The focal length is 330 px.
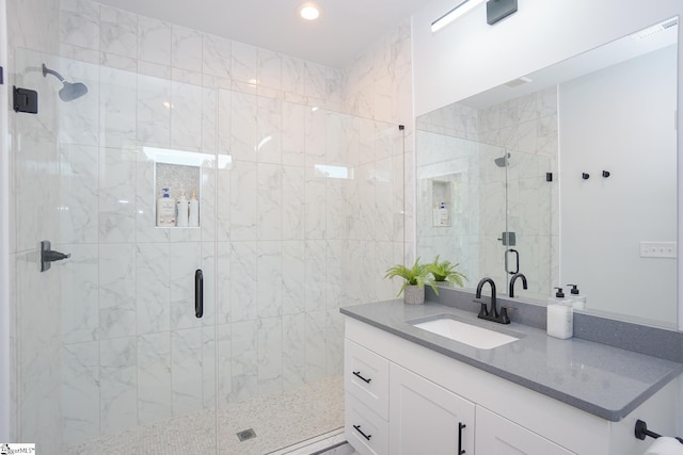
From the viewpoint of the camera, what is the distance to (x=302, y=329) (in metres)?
2.45

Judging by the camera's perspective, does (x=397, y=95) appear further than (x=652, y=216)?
Yes

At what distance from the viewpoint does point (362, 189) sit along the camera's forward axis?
2.50m

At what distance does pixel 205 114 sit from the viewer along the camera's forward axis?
7.05 ft

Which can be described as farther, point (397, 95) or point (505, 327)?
point (397, 95)

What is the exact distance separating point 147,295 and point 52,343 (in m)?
0.48

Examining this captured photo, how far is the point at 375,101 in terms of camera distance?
99.3 inches

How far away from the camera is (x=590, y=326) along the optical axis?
50.1 inches

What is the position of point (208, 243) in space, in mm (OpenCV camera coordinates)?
(-843, 102, 2096)

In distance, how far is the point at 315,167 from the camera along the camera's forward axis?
2430 millimetres

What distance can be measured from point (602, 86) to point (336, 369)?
92.0 inches

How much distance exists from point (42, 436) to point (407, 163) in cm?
237

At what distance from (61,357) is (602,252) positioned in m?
2.71

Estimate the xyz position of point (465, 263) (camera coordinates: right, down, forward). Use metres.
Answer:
(0.72, 0.21, 1.92)

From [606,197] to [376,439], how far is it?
1.45 metres

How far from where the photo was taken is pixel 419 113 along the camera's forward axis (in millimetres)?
2143

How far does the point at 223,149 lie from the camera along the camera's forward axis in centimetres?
202

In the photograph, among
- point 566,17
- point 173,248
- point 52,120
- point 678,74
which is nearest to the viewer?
point 678,74

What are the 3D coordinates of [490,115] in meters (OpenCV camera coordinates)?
(0.78, -0.59, 1.74)

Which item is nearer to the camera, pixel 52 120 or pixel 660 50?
pixel 660 50

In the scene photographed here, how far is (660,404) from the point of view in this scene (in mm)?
994

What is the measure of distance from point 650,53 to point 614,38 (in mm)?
142

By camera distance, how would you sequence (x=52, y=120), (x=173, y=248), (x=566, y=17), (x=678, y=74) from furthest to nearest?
(x=173, y=248), (x=52, y=120), (x=566, y=17), (x=678, y=74)
